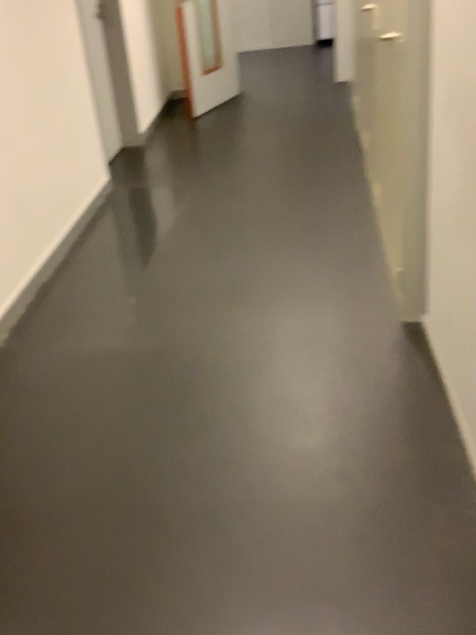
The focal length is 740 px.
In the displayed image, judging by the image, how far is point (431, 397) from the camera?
7.83ft

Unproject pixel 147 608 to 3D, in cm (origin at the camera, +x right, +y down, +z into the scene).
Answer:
(-21, 68, 172)

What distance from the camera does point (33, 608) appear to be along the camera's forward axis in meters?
1.75

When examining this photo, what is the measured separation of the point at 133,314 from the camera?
10.2 ft

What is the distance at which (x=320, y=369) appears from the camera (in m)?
2.59

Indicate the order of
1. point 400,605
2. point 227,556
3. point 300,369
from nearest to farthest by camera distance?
point 400,605 < point 227,556 < point 300,369

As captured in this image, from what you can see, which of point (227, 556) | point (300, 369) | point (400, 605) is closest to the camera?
point (400, 605)

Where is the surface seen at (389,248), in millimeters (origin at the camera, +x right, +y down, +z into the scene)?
(586, -267, 2892)

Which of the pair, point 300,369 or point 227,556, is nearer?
point 227,556

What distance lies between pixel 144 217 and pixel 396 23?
217 centimetres

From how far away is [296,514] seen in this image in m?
1.96

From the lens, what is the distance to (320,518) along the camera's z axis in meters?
1.94

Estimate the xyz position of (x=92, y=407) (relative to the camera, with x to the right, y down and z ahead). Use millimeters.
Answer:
(-495, 306, 2506)

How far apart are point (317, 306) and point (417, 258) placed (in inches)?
26.3

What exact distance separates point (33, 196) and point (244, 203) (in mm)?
1213

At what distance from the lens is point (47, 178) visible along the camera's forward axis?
153 inches

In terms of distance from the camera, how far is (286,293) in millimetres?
3160

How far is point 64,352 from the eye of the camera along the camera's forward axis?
287cm

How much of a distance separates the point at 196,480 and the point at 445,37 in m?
1.34

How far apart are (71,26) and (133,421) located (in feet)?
9.68

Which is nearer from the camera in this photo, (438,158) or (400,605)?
(400,605)

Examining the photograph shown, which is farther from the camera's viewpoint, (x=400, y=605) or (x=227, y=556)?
(x=227, y=556)

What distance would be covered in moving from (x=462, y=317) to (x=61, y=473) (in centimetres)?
123
